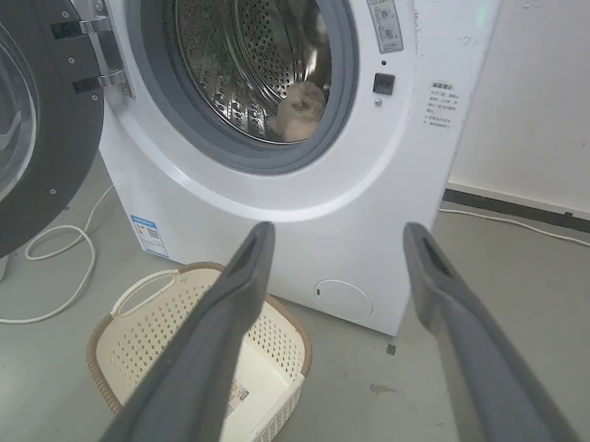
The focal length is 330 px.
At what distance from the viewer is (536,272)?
2.443 feet

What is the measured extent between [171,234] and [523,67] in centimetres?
89.0

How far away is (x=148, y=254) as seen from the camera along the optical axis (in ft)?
2.781

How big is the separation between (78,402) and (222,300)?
670 millimetres

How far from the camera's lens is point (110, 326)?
52.2 cm

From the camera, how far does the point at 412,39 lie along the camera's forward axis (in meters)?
0.318

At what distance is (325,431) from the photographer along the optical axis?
20.54 inches

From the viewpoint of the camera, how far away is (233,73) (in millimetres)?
805

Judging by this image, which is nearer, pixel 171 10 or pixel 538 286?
pixel 171 10

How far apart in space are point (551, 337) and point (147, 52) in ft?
2.953

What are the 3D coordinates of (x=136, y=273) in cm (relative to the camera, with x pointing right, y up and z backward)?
(-36.9, -12.2, -80.0)

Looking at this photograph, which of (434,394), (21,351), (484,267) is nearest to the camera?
(434,394)

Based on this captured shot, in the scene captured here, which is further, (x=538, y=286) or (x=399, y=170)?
(x=538, y=286)

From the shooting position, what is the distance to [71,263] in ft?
2.744

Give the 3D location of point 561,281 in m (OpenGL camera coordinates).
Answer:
(0.651, -0.149, -0.721)

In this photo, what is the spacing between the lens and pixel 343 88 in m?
0.383

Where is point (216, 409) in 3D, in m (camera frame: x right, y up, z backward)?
(-0.016, -0.038, -0.067)

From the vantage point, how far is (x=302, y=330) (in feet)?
1.607

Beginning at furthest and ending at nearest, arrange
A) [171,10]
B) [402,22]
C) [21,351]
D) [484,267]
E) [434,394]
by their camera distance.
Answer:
[484,267]
[21,351]
[434,394]
[171,10]
[402,22]

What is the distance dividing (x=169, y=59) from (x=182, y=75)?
0.108 feet

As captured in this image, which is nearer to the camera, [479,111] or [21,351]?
[21,351]

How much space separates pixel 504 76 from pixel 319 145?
0.603 m

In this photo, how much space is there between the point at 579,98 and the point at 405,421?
2.644 feet
